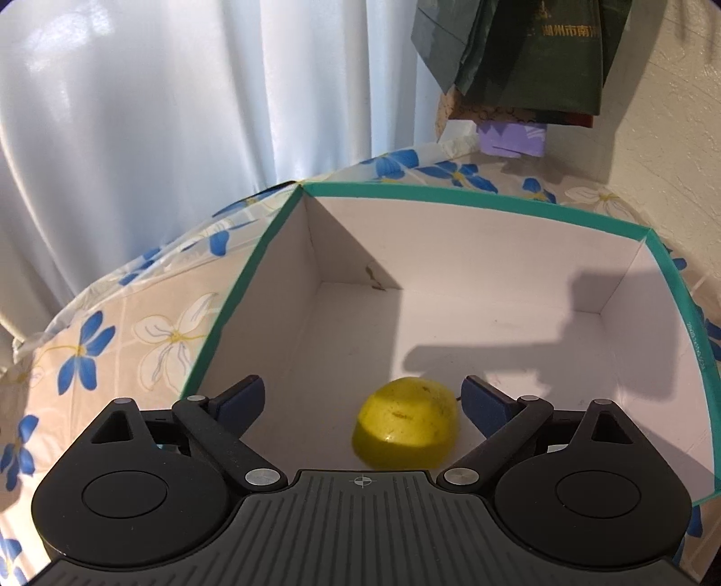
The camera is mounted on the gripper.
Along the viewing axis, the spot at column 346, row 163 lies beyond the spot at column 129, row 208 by 13.9 centimeters.
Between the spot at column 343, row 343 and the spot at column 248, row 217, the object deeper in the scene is the spot at column 248, row 217.
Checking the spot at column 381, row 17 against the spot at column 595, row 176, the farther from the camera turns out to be the spot at column 595, row 176.
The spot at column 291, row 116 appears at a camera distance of 40.0 centimeters.
